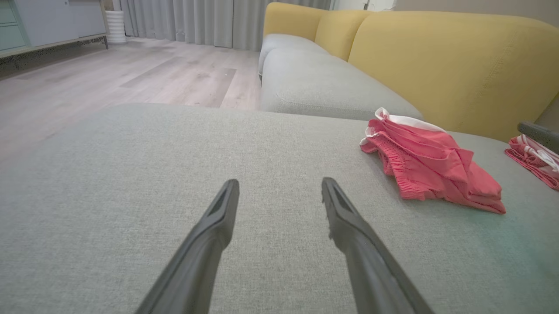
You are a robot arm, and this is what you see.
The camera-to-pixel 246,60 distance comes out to 2.7 metres.
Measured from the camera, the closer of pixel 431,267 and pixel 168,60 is pixel 431,267.
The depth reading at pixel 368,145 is 0.3 metres.
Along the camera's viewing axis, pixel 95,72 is 1.7 metres out.
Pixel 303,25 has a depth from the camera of 2.5 metres.
